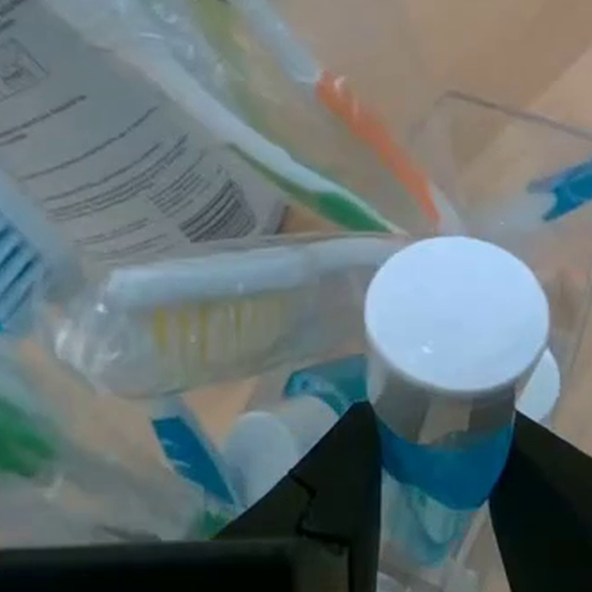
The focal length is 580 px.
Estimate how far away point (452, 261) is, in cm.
7.8
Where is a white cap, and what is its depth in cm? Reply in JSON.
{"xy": [454, 300], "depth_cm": 7.6}
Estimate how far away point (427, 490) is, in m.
0.094
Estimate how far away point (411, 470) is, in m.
0.090
